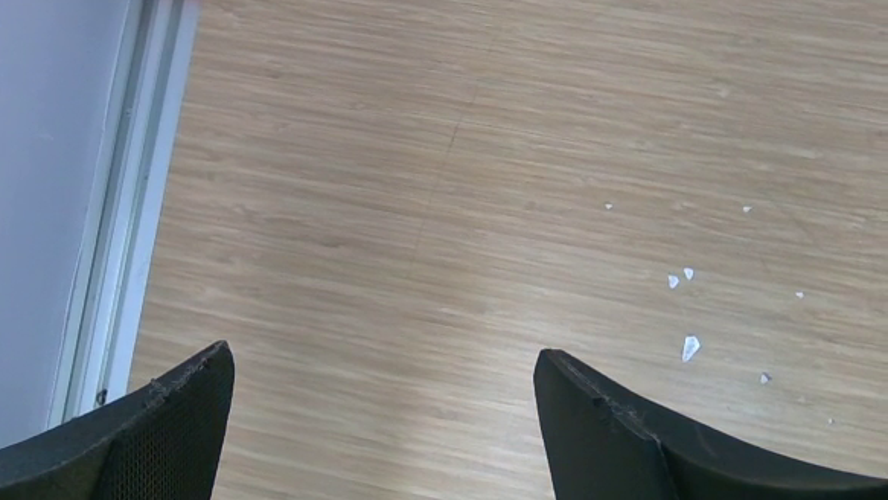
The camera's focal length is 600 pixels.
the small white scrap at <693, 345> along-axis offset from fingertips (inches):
5
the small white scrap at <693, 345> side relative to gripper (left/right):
right
